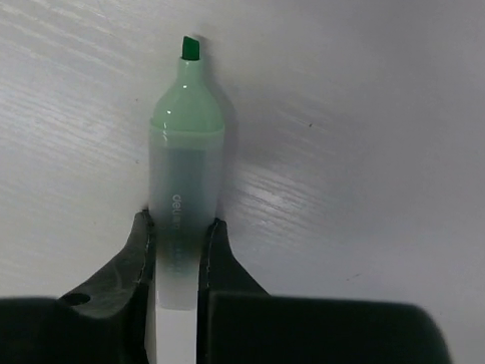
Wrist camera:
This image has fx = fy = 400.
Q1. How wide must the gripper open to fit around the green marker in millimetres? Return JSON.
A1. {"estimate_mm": 23}

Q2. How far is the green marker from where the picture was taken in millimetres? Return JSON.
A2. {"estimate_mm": 117}

